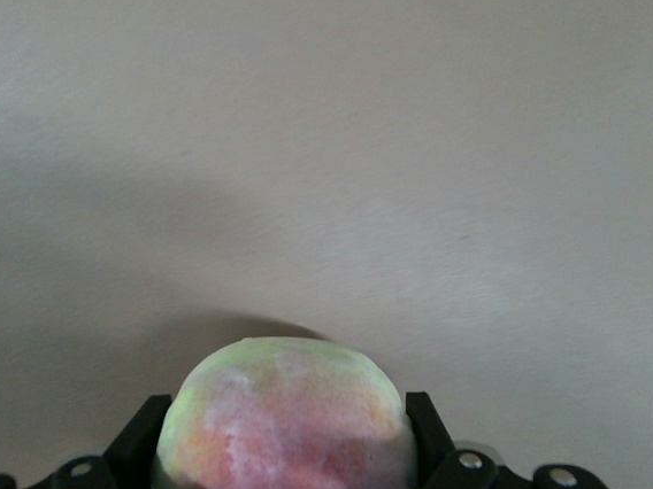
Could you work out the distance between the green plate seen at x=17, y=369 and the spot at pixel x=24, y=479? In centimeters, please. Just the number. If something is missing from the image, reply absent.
absent
Find a yellowish-pink peach. Give the pixel, then the depth in centimeters. If something is missing from the image, reply absent.
x=287, y=427, 11.7 centimetres
